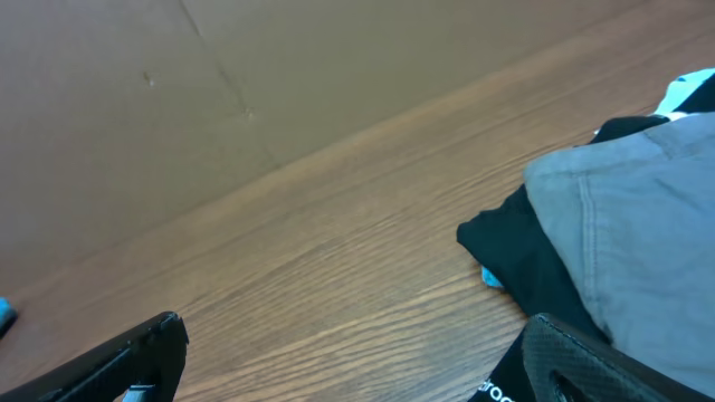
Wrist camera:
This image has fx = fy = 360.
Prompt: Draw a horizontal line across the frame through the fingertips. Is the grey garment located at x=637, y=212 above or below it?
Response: above

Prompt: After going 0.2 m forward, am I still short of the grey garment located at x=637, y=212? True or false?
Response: false

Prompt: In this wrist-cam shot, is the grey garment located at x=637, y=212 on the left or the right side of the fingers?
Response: right

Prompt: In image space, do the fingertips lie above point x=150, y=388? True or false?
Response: true

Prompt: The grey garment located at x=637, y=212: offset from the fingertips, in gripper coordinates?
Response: right by 0.189 m, then down by 0.037 m, then forward by 0.145 m

